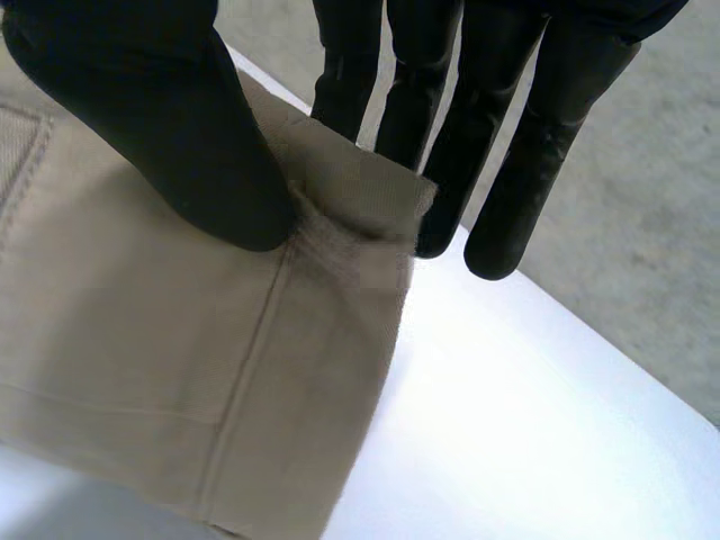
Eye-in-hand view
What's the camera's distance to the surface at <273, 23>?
0.689 meters.

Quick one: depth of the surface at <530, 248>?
0.617 meters.

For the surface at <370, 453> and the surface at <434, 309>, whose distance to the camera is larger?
The surface at <434, 309>.

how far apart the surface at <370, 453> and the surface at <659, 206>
0.471 meters.

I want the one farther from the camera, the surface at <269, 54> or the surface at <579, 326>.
The surface at <269, 54>.

